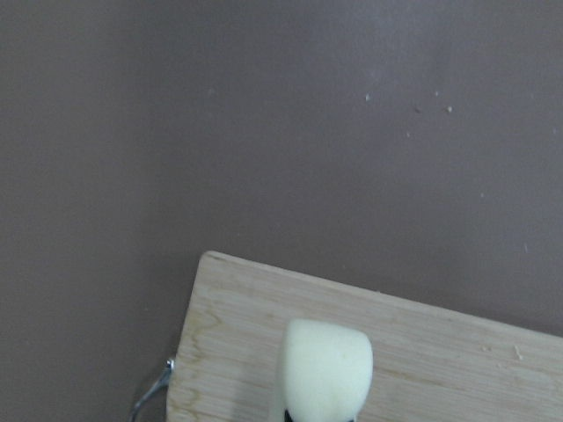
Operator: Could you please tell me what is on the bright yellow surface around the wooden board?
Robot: The surface is dark grey-brown, with small crumbs.
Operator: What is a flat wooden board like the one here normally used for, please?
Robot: A board like this is normally used for cutting or serving food.
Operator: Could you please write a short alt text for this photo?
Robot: A smooth white object in front of a pale wooden board on a dark, crumb-speckled surface.
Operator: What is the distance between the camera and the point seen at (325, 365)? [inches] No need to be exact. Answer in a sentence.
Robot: The scene depth at the point seen at (325, 365) is 6 inches.
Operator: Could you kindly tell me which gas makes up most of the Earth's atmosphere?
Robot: Nitrogen.
